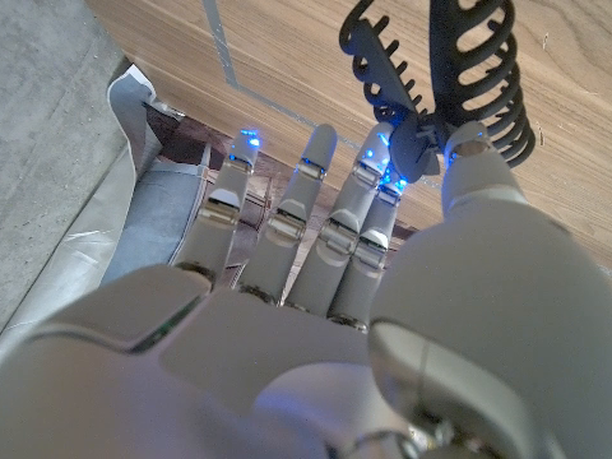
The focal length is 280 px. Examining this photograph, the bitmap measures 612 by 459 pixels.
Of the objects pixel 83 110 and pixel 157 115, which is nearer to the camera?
pixel 83 110

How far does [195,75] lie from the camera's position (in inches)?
19.50

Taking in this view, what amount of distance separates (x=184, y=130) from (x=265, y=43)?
428 mm

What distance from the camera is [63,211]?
1.889 ft

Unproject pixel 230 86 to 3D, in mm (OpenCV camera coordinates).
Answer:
(-121, -214, 474)

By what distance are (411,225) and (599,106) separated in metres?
0.493

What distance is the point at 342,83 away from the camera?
13.49 inches

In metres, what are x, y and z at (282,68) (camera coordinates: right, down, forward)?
(-0.029, -0.189, 0.369)

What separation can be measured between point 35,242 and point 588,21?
78.0 centimetres

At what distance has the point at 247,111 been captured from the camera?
528mm

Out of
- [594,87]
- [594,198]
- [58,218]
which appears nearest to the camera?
[594,87]

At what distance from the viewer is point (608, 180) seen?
28.6cm

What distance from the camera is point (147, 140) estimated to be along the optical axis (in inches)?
25.49

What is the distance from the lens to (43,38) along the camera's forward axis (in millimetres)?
422

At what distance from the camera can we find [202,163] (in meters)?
0.678

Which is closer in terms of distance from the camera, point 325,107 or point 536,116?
point 536,116

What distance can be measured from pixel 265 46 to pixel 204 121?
15.10 inches
